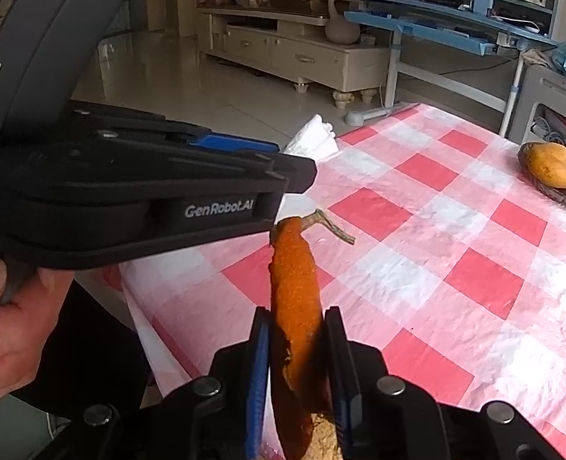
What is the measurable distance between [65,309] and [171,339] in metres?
0.172

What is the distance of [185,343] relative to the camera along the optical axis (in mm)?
193

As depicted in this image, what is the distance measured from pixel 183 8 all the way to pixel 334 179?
400.7 centimetres

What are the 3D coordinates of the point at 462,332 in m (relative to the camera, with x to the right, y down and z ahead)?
(0.115, 0.066, 0.201)

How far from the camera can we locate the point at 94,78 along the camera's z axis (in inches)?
92.68

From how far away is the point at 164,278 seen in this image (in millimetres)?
229

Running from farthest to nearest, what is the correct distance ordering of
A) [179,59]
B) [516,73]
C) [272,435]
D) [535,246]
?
1. [179,59]
2. [516,73]
3. [535,246]
4. [272,435]

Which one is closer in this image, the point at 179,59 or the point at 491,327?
the point at 491,327

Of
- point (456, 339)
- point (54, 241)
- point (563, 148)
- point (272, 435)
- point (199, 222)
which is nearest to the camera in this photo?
point (54, 241)

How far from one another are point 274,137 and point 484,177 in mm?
1112

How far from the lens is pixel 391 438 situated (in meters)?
0.062

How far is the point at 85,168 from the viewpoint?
6.5 cm

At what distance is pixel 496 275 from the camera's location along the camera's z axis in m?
0.238

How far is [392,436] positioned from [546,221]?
0.341 metres

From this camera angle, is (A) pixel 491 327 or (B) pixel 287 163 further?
(A) pixel 491 327

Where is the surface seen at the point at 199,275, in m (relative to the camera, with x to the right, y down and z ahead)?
(-0.056, 0.030, 0.233)

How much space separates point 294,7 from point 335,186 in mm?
1768

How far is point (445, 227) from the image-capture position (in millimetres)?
282

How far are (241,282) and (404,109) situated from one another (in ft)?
1.253

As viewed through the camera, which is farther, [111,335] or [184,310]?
[111,335]

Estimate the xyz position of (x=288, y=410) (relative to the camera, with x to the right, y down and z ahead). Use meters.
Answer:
(0.001, 0.051, 0.092)

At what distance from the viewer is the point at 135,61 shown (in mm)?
2680

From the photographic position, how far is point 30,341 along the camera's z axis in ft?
0.333
